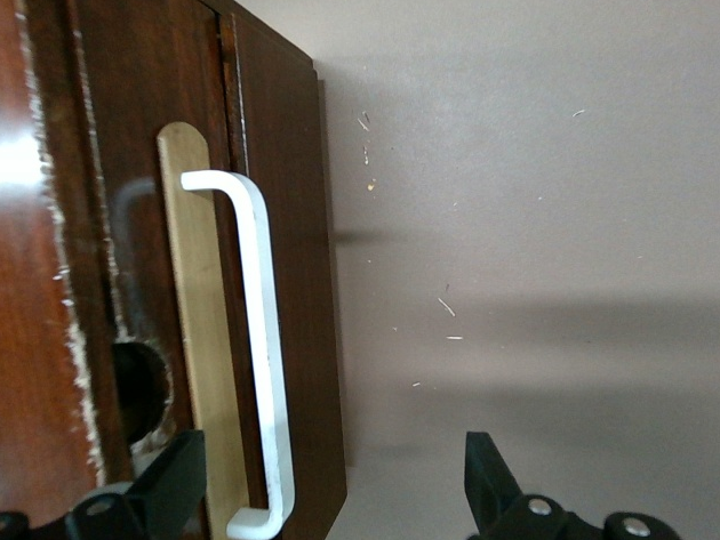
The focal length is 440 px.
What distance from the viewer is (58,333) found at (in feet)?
0.47

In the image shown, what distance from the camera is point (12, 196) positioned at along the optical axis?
138 mm

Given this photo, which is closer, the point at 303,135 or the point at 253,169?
the point at 253,169

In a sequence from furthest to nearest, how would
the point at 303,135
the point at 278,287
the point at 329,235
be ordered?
the point at 329,235, the point at 303,135, the point at 278,287

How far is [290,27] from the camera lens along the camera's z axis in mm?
319

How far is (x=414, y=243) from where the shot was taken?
31.5cm

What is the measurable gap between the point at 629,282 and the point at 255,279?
23.4 centimetres

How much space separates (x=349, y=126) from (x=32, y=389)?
0.24 m

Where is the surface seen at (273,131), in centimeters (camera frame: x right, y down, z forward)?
(-4.8, -7.7, 24.7)

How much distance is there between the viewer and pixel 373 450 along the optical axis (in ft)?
1.15

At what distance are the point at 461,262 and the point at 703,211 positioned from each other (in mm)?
145

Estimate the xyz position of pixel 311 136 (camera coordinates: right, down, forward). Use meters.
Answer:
(-0.032, -0.089, 0.296)

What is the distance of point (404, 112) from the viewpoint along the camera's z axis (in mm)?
304

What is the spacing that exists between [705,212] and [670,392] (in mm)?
114

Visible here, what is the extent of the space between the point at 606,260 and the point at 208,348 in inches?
9.54

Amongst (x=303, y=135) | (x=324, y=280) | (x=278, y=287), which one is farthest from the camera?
(x=324, y=280)

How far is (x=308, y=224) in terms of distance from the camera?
0.29 metres

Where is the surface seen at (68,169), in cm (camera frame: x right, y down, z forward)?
(-9.1, -3.1, 13.8)

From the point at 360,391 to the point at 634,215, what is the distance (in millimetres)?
226

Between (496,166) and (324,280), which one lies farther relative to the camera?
(324,280)

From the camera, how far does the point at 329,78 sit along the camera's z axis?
0.32m

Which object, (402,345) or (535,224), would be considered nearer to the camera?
(535,224)

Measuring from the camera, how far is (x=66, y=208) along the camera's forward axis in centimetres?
13.8
